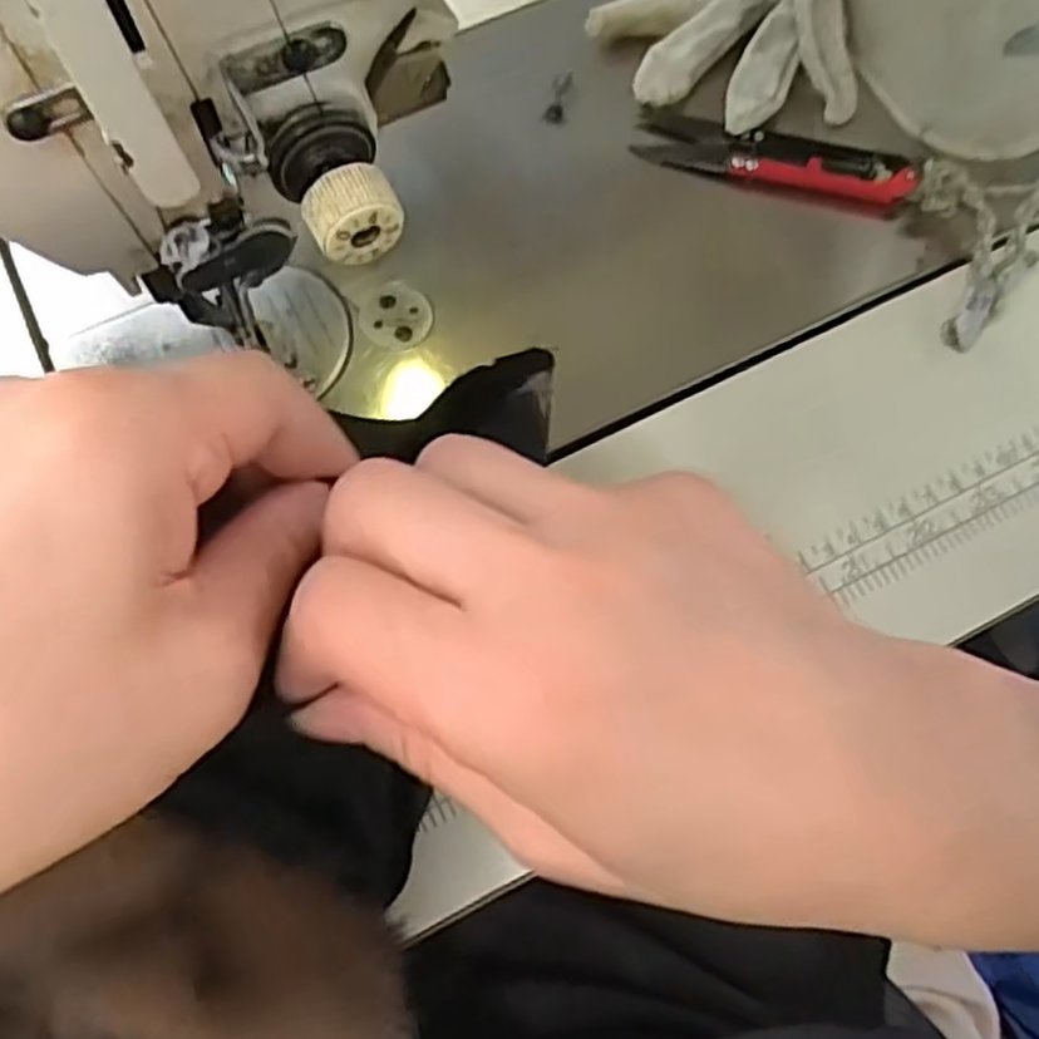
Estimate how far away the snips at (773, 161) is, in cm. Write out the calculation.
Edge pixels: (638, 128), (919, 183)
Real span ~ 11.0 cm
Span in pixels = sqrt((919 - 638)**2 + (183 - 128)**2) = 286 px
Focal length ~ 930 px
Distance = focal length * real span / span in pixels = 930 * 11.0 / 286 = 35.8 cm
